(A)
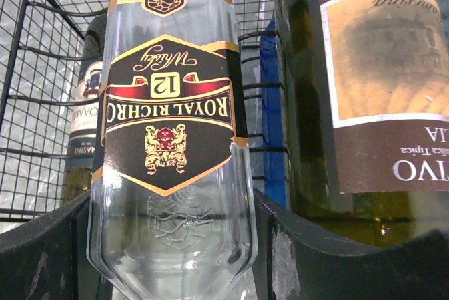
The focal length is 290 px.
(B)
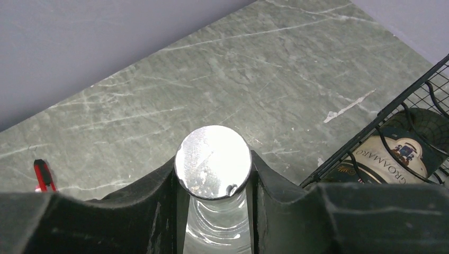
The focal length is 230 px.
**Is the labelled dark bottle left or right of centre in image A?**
Left

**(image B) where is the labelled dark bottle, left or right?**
Right

